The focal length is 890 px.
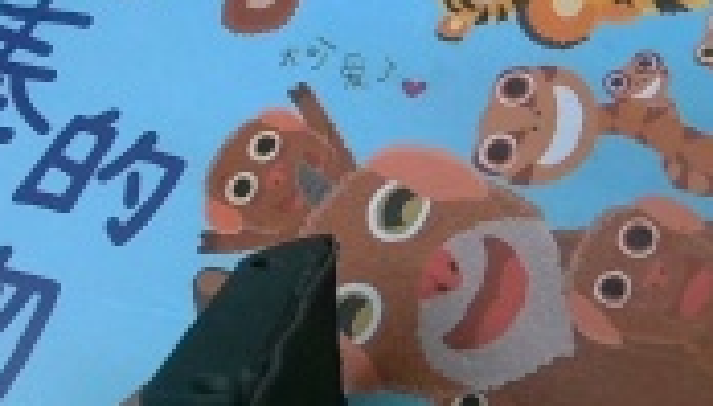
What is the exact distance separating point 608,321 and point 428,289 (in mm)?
20

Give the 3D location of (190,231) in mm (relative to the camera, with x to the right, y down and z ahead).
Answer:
(-20, 4, 116)

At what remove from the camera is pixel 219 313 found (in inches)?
3.18

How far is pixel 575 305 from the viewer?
0.093 m

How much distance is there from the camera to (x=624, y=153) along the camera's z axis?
0.323 feet

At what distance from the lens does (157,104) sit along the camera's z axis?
0.132 m

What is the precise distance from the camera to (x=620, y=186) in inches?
3.82

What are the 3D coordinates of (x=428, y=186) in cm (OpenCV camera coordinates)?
(0.9, -0.2, 10.6)

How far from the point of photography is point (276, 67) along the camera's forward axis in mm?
128

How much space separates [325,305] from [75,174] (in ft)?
0.185

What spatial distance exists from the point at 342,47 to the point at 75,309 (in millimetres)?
49

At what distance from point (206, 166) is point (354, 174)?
2.2cm

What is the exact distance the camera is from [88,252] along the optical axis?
0.120 metres

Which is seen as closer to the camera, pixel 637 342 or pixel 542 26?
pixel 637 342

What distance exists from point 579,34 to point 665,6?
0.011 m

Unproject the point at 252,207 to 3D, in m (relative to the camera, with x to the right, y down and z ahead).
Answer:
(-0.012, 0.001, 0.115)

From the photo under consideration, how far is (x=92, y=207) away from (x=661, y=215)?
0.075 metres

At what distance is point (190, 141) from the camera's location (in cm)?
12.6

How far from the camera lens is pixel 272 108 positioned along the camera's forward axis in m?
0.123
